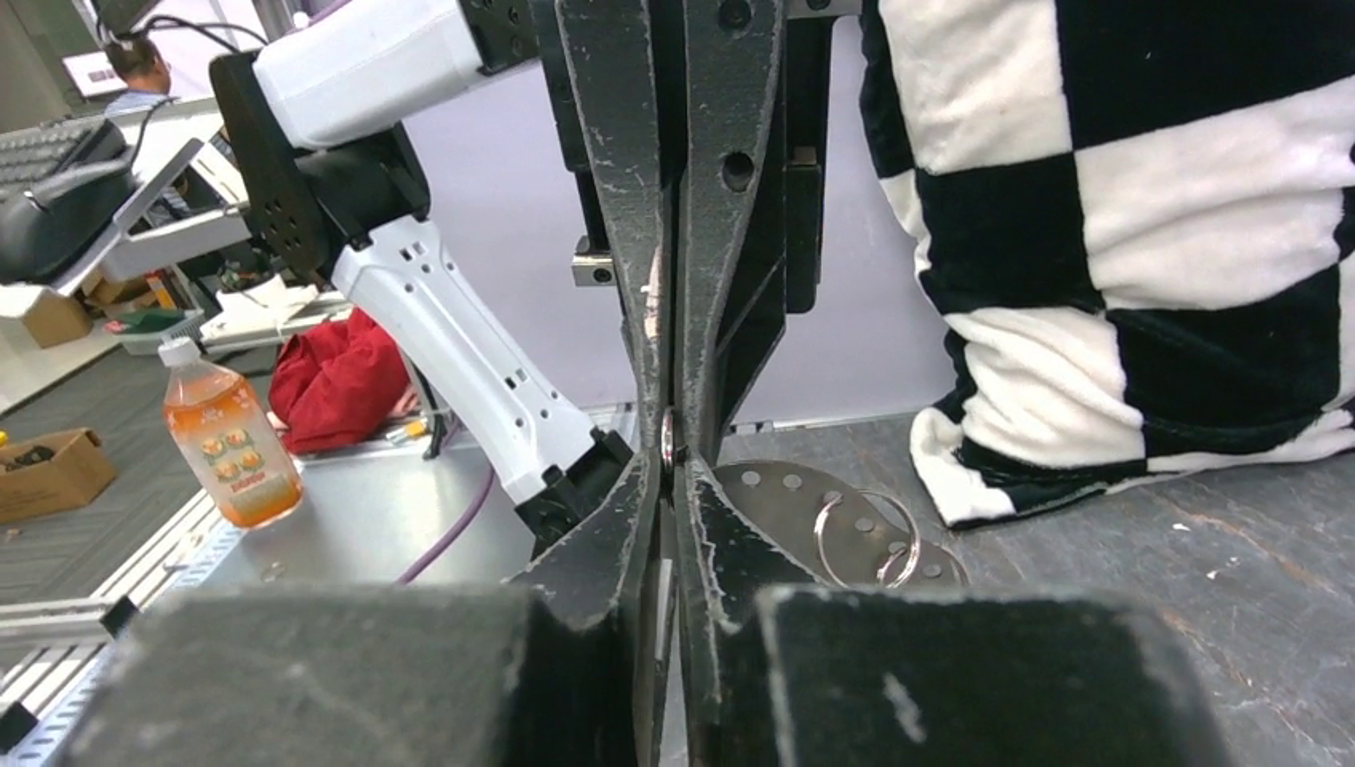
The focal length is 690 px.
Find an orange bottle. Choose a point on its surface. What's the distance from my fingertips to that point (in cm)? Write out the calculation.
Where the fingertips would meet: pixel (666, 463), depth ≈ 15.0 cm
Orange bottle: pixel (227, 440), depth ≈ 67.0 cm
Ahead = object depth − fingertip depth = 67.0 − 15.0 = 52.0 cm
Right of the fingertips ≈ -43.4 cm
Down from the fingertips ≈ 3.6 cm
Straight-line distance = √(ahead² + right² + down²) = √(52.0² + (-43.4)² + 3.6²) = 67.8 cm
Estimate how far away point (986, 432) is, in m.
0.574
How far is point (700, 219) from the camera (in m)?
0.162
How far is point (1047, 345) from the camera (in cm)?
52.5
